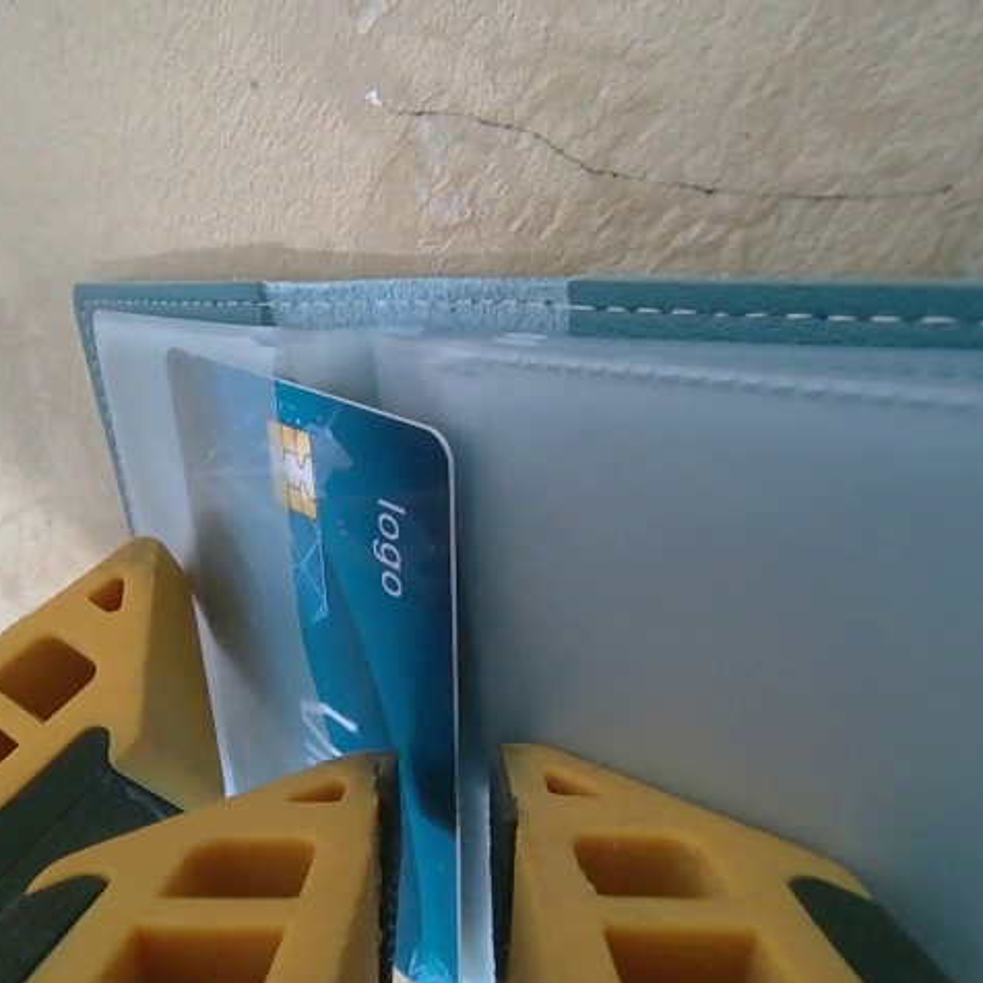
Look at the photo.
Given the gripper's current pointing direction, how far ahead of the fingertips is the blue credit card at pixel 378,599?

12 millimetres

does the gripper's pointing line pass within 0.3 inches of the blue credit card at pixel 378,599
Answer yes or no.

no

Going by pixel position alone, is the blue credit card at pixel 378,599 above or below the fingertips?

above

